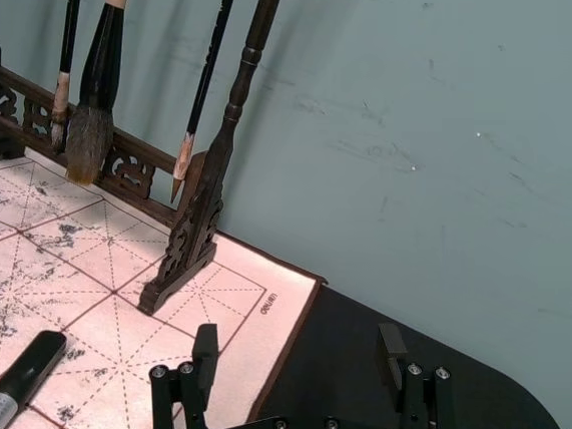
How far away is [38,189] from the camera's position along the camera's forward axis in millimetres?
384

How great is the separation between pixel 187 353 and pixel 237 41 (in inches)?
11.14

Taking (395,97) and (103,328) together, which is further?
(395,97)

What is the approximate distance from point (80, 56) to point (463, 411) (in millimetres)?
509

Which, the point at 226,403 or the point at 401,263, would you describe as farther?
the point at 401,263

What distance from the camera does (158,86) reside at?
0.41 m

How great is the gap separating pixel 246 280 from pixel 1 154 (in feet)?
0.94

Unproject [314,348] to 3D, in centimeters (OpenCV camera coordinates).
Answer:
(2.3, 11.2, 33.2)

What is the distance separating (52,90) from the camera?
44.6 cm

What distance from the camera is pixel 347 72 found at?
0.36 m

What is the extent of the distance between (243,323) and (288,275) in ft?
0.31

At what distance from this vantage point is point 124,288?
0.32 m

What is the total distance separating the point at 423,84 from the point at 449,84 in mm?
21

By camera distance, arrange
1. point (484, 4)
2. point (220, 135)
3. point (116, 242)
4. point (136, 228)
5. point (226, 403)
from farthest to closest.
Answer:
point (136, 228)
point (116, 242)
point (484, 4)
point (220, 135)
point (226, 403)

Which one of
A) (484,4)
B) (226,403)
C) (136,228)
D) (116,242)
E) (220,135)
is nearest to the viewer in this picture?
(226,403)

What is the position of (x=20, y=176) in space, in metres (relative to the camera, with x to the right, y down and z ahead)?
(-0.269, -0.038, 0.392)

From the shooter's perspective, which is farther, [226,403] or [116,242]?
[116,242]

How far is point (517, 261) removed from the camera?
370 mm

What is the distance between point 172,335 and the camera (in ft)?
0.96

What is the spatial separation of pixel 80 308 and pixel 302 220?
8.71 inches

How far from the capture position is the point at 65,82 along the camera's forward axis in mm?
305

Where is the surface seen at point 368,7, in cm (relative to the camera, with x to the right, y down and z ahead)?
(7.0, -17.8, 33.7)

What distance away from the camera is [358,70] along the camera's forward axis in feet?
1.17
